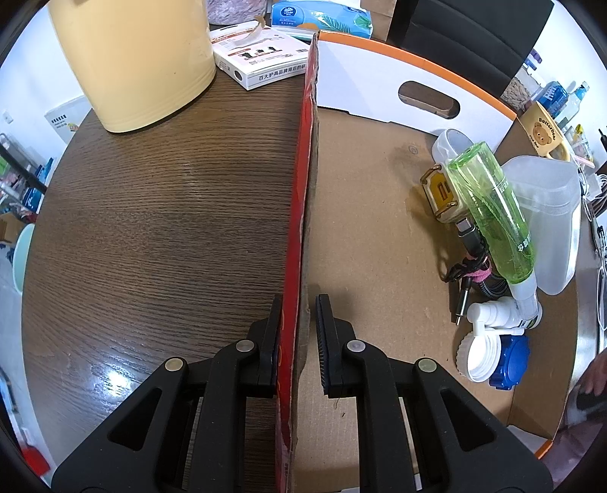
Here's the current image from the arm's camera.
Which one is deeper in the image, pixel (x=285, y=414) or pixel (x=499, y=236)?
pixel (x=499, y=236)

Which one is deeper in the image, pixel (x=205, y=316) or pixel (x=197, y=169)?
pixel (x=197, y=169)

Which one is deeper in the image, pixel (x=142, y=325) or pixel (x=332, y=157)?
pixel (x=332, y=157)

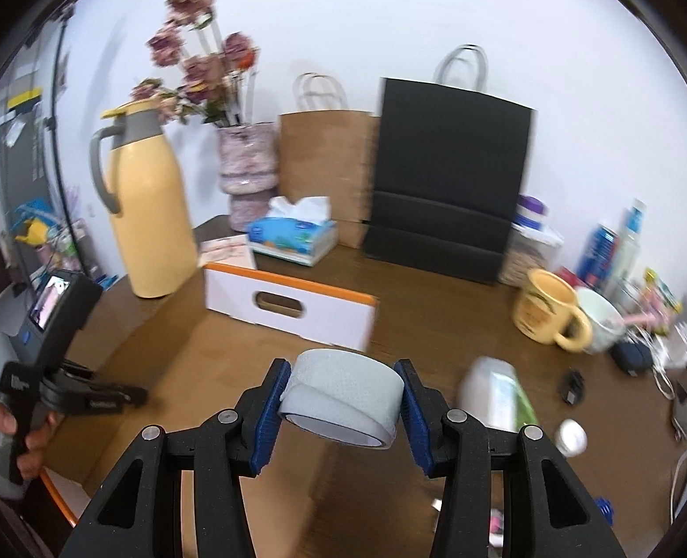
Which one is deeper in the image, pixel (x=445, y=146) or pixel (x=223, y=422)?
pixel (x=445, y=146)

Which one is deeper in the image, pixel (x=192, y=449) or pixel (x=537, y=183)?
pixel (x=537, y=183)

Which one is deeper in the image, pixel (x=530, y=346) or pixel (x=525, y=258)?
pixel (x=525, y=258)

